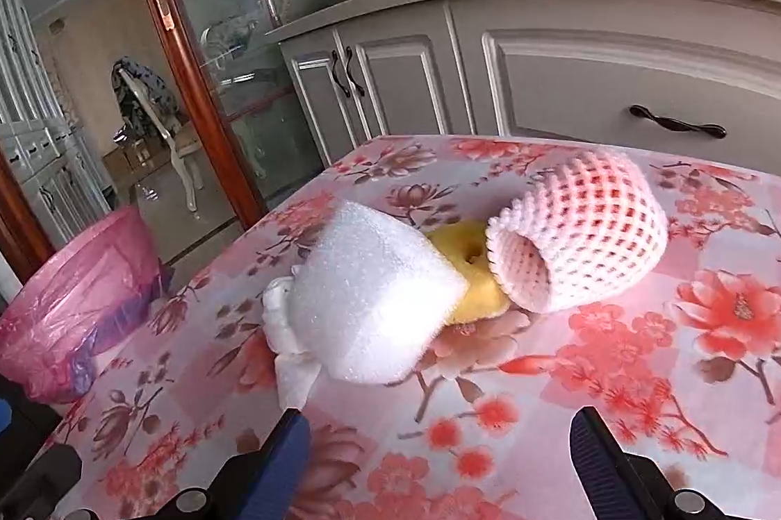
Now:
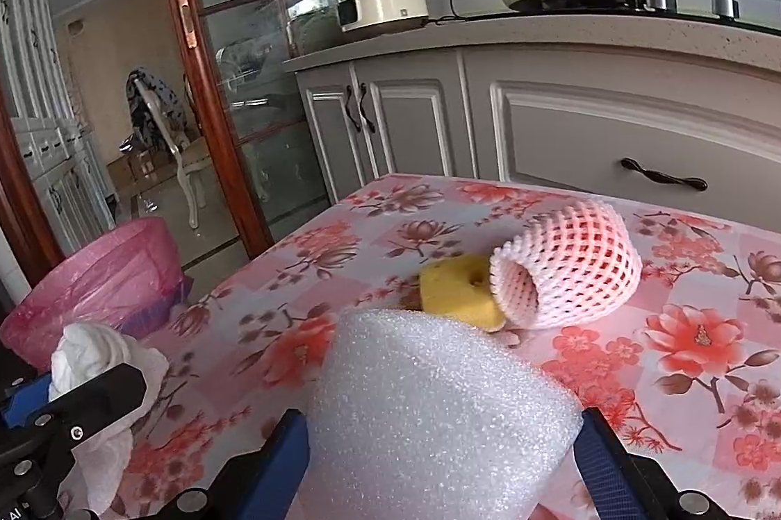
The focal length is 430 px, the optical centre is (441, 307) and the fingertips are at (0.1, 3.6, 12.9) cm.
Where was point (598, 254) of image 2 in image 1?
[617, 214]
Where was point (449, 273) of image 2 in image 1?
[443, 247]
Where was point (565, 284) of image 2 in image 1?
[581, 256]
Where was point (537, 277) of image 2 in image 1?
[545, 250]
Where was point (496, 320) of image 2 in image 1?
[498, 303]
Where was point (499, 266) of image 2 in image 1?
[497, 239]
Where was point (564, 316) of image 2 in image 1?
[582, 293]
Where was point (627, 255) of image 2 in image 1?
[651, 213]
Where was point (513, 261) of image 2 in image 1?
[515, 232]
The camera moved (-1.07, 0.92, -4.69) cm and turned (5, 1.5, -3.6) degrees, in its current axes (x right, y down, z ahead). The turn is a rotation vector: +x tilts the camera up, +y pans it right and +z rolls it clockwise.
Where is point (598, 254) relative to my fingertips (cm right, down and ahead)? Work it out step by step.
In image 1: (617, 214)
Lens distortion: too large to triangulate
Depth: about 24.9 cm
Right of the camera: about 9.6 cm
Down from the camera: about -3.2 cm
From the fingertips = (right, down, depth) - fingertips = (9.6, -3.2, 24.9) - (0.1, 3.6, 12.9) = (9.5, -6.8, 12.0) cm
Between the fingers? no
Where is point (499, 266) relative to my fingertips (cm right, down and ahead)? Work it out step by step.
In image 1: (497, 239)
Lens distortion: too large to triangulate
Depth: about 26.0 cm
Right of the camera = (x - centre x) * depth / focal length = (499 - 441) * 26.0 / 430 = 3.5 cm
Down from the camera = (y - centre y) * depth / focal length = (266 - 307) * 26.0 / 430 = -2.5 cm
From the fingertips = (right, down, depth) - fingertips = (3.5, -2.5, 26.0) - (0.1, 3.6, 12.9) = (3.4, -6.1, 13.1) cm
Between the fingers? no
